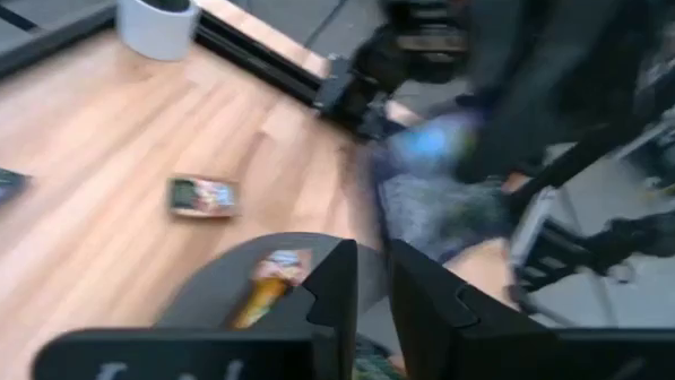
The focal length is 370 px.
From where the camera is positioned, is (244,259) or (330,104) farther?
(330,104)

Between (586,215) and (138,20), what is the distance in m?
3.355

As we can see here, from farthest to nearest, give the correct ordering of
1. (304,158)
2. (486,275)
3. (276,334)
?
(486,275) → (304,158) → (276,334)

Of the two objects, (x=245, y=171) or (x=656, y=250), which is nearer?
(x=245, y=171)

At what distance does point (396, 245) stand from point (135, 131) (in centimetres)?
42.9

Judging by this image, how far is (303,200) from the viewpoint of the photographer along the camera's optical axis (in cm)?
49.6

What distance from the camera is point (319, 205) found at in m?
0.504

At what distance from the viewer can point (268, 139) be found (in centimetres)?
53.5

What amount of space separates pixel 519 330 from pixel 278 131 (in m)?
0.527

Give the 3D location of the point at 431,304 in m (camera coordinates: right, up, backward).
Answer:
(0.017, -0.021, -0.067)

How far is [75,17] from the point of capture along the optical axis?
478mm

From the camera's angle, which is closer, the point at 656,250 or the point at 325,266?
the point at 325,266

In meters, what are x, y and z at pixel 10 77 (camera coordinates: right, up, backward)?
(-0.353, 0.121, -0.396)

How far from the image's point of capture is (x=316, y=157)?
56.2cm

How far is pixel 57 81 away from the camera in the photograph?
42.2cm

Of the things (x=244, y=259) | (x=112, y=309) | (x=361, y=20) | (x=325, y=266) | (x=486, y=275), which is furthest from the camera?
(x=361, y=20)

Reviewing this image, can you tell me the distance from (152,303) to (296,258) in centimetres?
15.3

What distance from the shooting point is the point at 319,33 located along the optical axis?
2.820 m

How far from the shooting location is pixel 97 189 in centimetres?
36.8

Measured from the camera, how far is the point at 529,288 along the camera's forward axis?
0.791 meters

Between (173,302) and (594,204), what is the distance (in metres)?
3.704

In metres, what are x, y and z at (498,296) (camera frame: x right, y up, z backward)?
(0.255, -0.170, -0.574)

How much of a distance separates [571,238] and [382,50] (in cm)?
58.2
